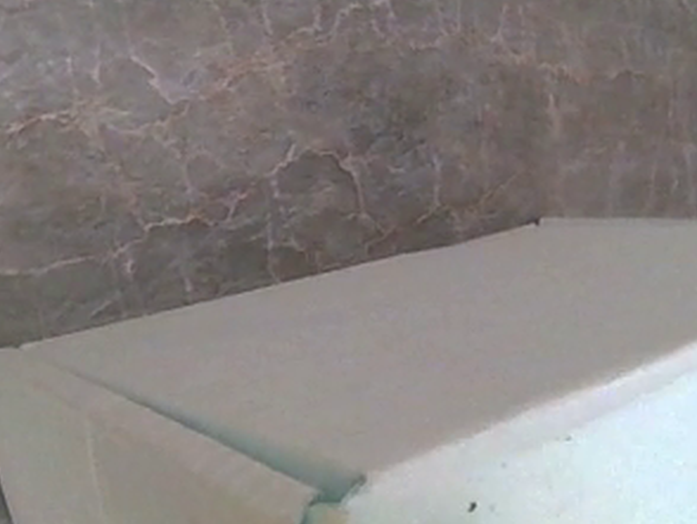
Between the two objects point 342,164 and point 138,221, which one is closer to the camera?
point 138,221

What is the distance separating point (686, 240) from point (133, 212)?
109mm

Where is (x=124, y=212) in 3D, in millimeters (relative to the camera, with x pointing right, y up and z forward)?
(-44, 10, 179)

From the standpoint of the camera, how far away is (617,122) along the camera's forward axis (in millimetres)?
270

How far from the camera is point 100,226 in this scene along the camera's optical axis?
0.18 metres

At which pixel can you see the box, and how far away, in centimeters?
(532,399), 10.5 centimeters

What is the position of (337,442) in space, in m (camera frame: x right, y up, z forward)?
(-0.001, -0.019, 0.097)

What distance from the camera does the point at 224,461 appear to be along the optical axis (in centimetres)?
10.0

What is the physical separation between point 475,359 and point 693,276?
2.14 inches

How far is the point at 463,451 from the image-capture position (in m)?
0.10

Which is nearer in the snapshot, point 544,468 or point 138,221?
point 544,468

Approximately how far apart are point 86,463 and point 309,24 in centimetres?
11.0

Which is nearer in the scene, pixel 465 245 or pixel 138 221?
pixel 138 221

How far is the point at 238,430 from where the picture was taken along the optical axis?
0.346ft

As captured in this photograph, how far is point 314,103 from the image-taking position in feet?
0.67

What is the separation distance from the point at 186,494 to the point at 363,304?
71mm

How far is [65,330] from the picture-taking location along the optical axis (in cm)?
17.4

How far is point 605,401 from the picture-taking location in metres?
0.11
